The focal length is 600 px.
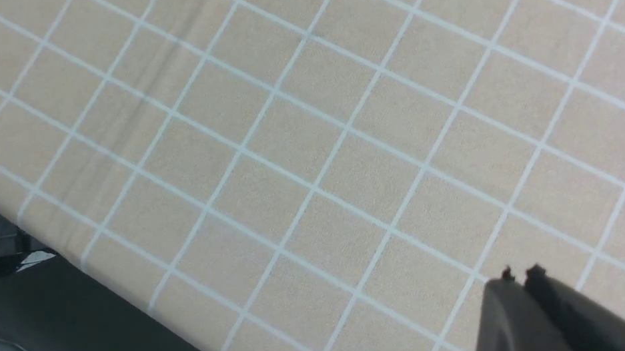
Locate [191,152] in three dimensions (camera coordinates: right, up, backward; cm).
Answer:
(-7.0, 1.3, -35.0)

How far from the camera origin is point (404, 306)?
1.062 ft

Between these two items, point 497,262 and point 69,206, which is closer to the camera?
point 497,262

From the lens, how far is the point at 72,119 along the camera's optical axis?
14.15 inches

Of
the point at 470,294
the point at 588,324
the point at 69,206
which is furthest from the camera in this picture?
the point at 69,206

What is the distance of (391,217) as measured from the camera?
33.4 cm

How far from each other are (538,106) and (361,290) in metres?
0.139

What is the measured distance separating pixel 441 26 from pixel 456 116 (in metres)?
0.054

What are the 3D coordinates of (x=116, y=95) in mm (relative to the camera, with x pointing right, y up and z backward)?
(-118, 48, -360)

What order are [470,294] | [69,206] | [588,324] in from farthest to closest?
[69,206], [470,294], [588,324]

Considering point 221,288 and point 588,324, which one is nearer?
point 588,324

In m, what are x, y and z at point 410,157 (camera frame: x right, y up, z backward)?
(0.054, 0.010, -0.339)

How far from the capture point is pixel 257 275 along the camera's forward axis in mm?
333

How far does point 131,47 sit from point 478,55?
20.5 centimetres

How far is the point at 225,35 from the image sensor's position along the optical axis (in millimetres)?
362

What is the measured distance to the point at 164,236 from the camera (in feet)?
1.120

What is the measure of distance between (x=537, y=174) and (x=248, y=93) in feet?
0.545

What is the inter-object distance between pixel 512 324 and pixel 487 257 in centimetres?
24.0

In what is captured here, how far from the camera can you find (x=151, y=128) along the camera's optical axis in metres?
0.354

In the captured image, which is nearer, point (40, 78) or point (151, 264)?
point (151, 264)

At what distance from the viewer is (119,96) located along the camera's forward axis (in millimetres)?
360

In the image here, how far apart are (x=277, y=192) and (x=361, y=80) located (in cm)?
8.0

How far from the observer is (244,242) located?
0.337m
